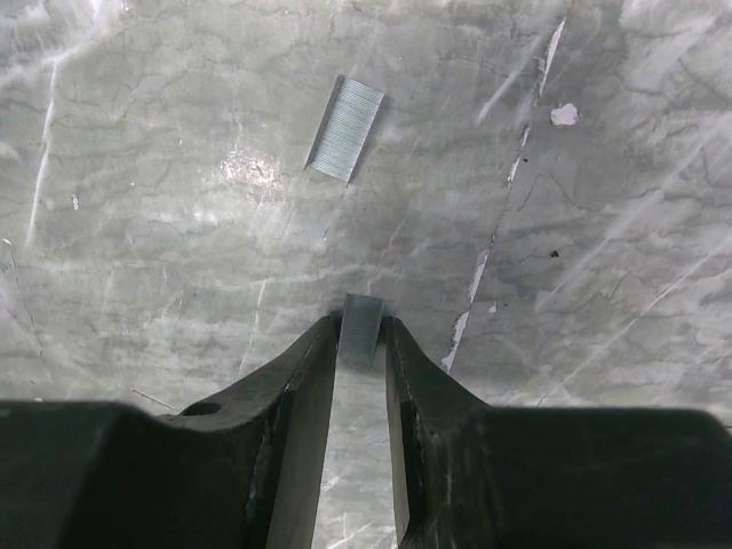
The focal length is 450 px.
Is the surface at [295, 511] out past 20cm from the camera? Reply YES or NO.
NO.
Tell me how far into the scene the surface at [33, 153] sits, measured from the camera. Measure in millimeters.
128mm.
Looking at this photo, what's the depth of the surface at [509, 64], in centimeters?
11.3cm.
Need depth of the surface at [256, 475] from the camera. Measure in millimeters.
63mm.
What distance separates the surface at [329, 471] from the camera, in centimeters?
18.4cm.
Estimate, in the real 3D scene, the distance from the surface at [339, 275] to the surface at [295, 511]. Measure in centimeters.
7.0cm.
